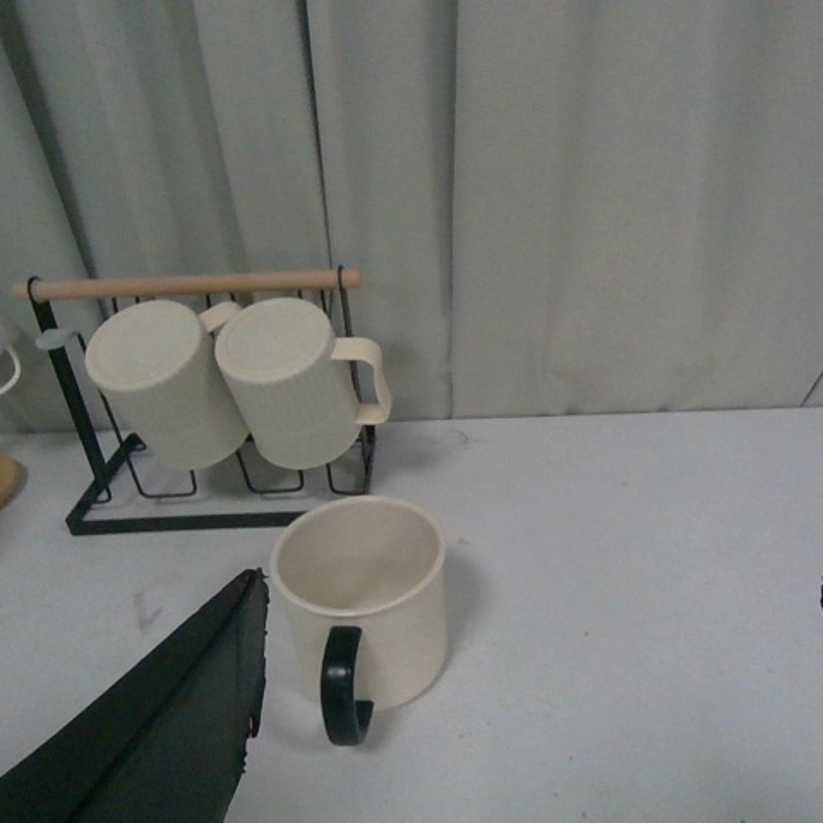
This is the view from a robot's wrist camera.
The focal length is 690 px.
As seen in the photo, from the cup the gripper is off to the right.
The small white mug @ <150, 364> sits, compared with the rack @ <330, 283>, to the left in the photo.
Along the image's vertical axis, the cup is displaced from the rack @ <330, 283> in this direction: down.
